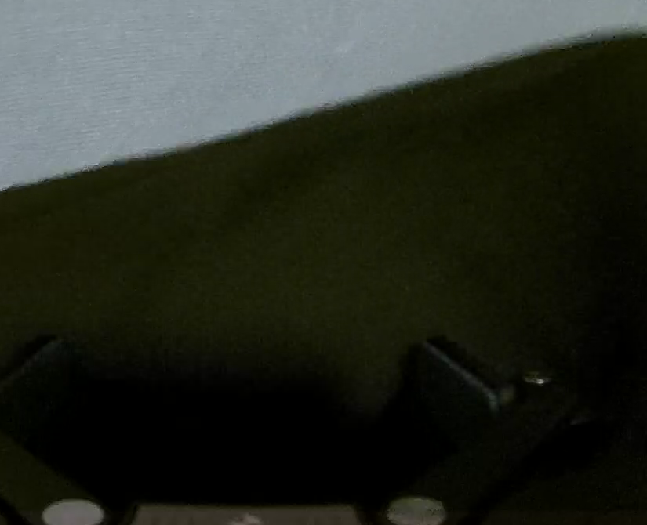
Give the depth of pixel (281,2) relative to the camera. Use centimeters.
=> 18.9 centimetres
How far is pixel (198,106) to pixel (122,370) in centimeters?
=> 8.5 centimetres
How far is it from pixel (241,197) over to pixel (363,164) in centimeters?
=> 4.2 centimetres
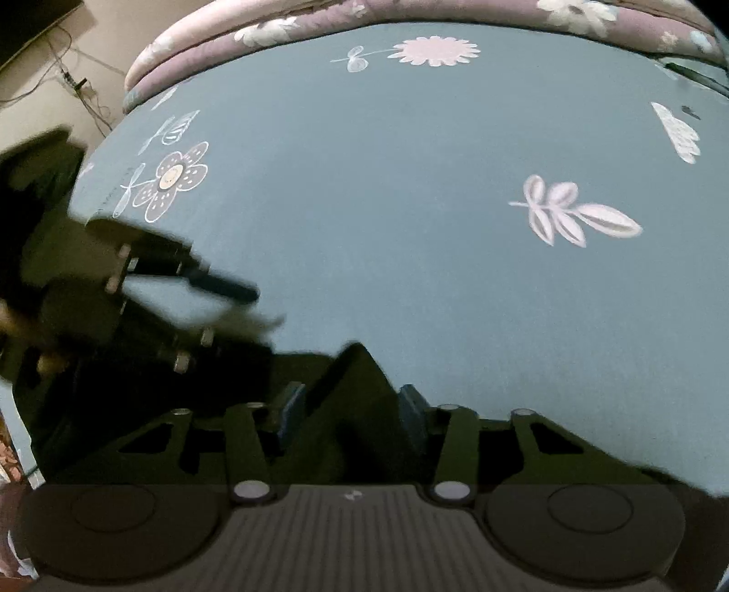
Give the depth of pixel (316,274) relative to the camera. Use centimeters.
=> 26.6 centimetres
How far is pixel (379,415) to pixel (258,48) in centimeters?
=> 87.7 centimetres
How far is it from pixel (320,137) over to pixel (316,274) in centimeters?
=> 19.4 centimetres
